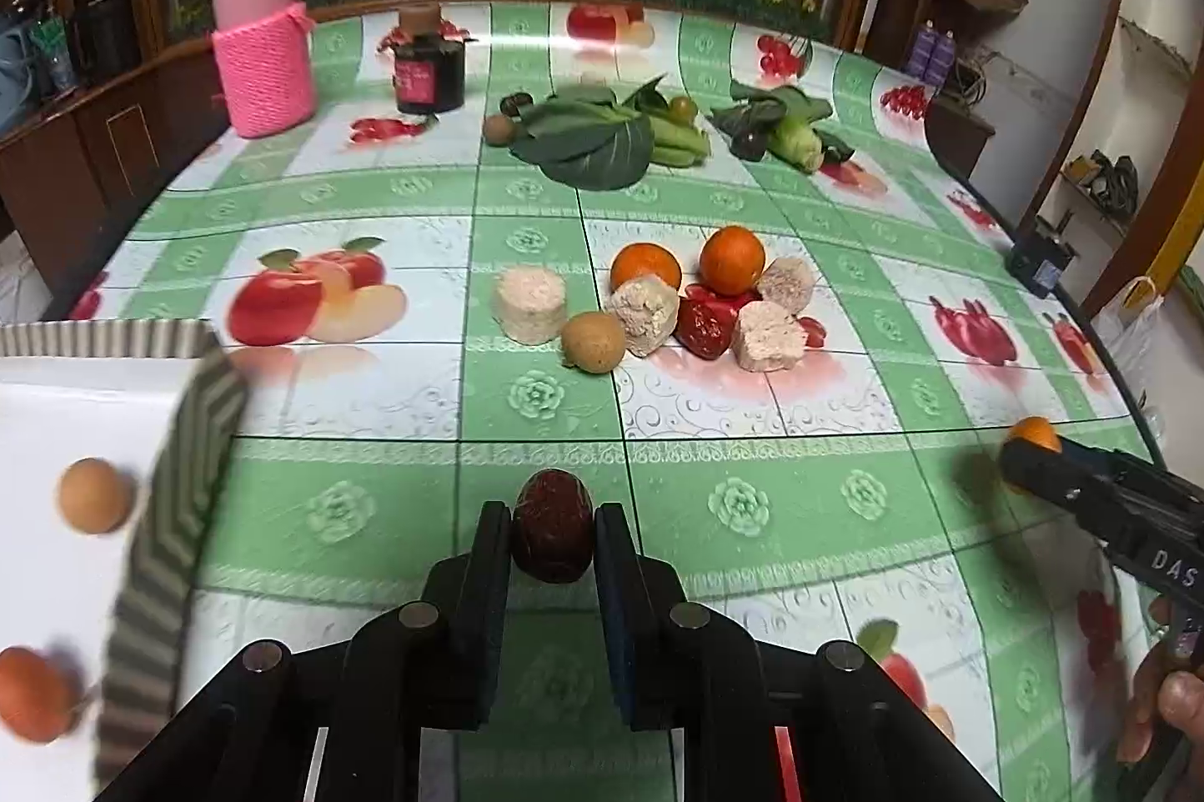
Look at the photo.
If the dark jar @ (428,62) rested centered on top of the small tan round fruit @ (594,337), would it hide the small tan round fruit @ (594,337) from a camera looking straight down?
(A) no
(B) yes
B
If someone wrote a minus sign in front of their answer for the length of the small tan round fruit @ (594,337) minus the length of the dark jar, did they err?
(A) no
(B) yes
A
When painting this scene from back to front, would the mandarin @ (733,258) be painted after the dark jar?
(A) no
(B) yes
B
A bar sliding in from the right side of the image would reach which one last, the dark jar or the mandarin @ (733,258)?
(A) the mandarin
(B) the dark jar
B
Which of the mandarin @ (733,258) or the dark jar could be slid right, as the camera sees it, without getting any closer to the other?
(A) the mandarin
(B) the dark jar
A
